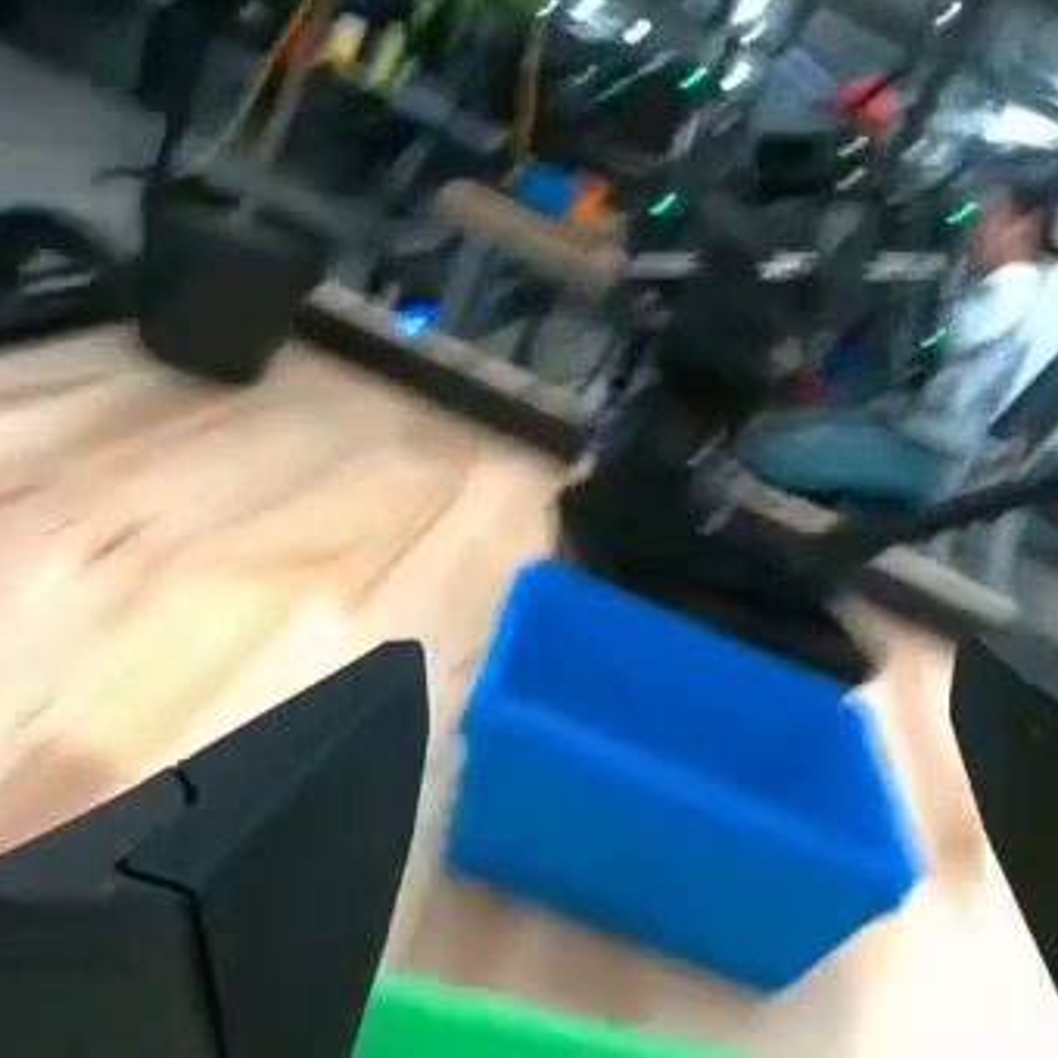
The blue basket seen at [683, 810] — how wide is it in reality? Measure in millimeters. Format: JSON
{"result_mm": 146}
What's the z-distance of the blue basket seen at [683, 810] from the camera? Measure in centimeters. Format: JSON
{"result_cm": 29.9}
